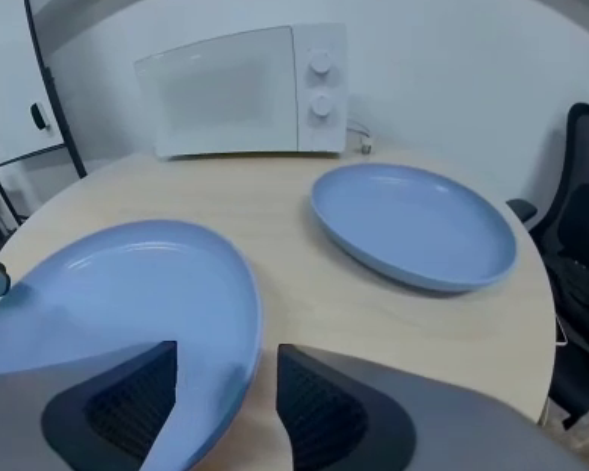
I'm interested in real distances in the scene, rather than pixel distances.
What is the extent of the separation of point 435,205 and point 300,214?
19.4 cm

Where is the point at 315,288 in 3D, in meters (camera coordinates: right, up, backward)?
(0.020, -0.047, -0.205)

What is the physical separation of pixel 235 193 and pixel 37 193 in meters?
2.164

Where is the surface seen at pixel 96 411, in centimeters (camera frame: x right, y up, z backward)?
(-4.8, -4.7, -3.5)

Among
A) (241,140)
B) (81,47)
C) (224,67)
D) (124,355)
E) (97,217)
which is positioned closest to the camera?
(124,355)

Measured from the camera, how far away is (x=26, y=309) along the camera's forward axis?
9.7cm

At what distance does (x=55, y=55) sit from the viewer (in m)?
0.556

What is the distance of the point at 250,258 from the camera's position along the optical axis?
234 mm

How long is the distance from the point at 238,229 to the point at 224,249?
4.78 inches

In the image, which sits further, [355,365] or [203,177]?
[203,177]

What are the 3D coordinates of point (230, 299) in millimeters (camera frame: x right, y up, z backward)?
(-40, -42, -141)

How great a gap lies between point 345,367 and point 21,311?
0.770 ft

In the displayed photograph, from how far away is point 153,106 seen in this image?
41.4cm

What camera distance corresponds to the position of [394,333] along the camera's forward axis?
17.1 cm

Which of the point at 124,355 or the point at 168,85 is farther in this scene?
the point at 168,85

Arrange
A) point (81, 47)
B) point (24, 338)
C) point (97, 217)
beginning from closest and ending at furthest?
point (24, 338) < point (97, 217) < point (81, 47)

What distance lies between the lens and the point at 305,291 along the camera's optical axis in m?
0.202

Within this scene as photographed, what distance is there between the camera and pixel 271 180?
389mm

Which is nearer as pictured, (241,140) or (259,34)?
(259,34)

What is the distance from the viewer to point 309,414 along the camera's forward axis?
0.072 m

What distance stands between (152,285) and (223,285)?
56mm

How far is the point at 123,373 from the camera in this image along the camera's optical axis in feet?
0.166

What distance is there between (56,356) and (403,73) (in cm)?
100.2
